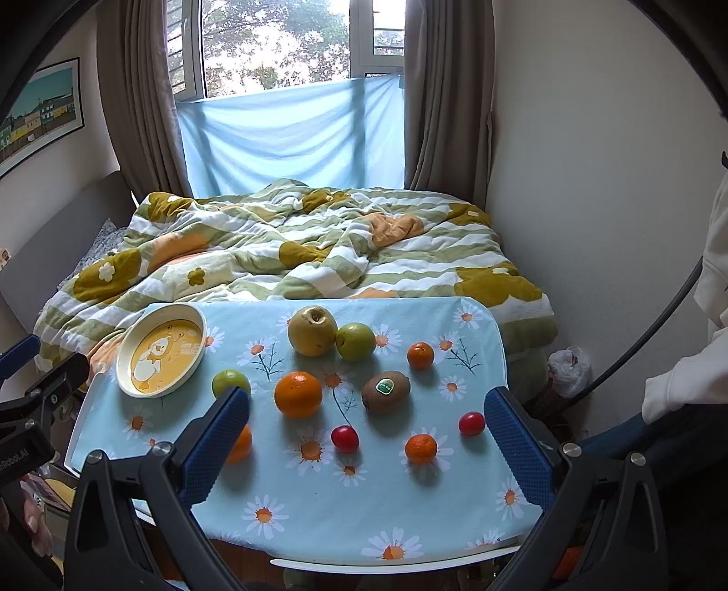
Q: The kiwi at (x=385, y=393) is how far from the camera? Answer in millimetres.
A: 318 millimetres
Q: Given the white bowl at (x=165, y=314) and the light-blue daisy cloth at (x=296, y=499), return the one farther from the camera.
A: the white bowl
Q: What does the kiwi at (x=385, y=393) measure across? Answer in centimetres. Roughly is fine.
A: 6 centimetres
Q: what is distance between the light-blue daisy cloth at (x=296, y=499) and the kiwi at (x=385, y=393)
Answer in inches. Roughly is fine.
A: 7 inches
